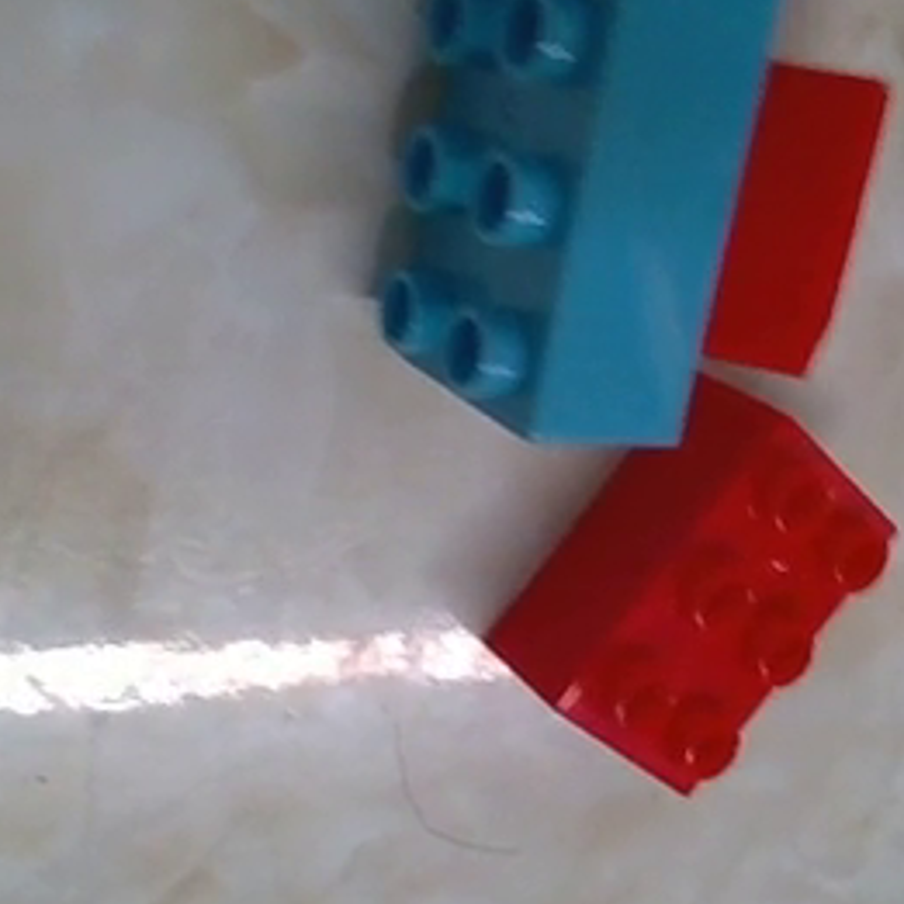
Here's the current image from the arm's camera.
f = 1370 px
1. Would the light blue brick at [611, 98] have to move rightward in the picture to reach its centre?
no
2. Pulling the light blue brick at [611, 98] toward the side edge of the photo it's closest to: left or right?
right
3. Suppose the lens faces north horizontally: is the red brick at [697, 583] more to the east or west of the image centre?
east
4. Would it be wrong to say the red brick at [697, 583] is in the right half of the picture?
no
